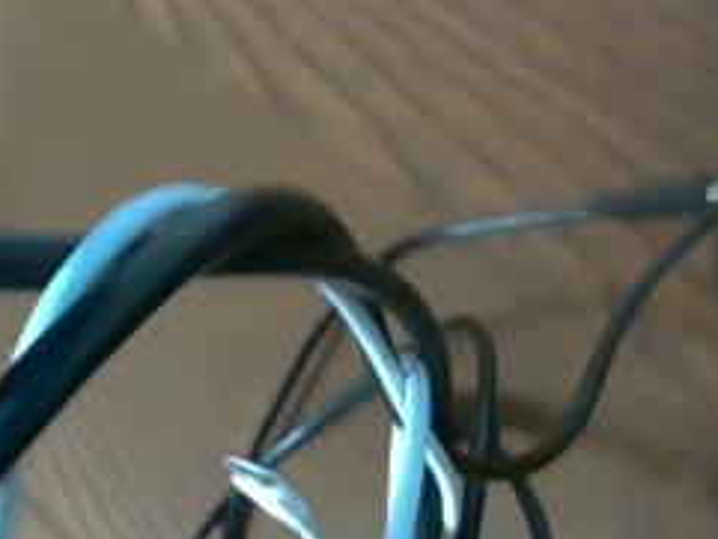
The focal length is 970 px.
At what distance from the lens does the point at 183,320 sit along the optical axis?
0.383m

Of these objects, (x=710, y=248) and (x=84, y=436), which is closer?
(x=710, y=248)

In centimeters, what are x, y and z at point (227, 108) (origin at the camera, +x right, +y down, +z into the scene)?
(-5.7, -6.8, 41.9)

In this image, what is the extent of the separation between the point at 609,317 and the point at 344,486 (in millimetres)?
95

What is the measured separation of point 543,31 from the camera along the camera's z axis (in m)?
0.355

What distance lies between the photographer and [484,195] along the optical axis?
0.340m

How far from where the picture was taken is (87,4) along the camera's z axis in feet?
1.660

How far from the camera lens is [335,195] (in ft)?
1.216

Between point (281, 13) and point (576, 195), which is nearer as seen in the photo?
point (576, 195)

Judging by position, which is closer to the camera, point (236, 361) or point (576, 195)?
point (576, 195)

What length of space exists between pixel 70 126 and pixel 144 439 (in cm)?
18.4

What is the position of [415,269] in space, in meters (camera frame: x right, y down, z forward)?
(0.017, 0.001, 0.340)

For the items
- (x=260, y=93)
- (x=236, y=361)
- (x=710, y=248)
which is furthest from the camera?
(x=260, y=93)

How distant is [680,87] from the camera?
1.056 feet

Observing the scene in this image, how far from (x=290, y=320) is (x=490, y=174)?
0.084m

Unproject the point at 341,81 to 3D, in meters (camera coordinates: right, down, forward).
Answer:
(-0.009, -0.072, 0.392)

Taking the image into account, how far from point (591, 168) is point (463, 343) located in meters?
0.066

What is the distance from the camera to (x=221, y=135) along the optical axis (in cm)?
41.5

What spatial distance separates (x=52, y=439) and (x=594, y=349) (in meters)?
0.221

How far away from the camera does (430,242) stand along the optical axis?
34.1 centimetres

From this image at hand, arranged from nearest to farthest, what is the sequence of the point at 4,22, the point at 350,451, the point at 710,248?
the point at 710,248 < the point at 350,451 < the point at 4,22

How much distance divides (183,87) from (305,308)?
14.1 centimetres

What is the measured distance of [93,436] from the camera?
1.253ft
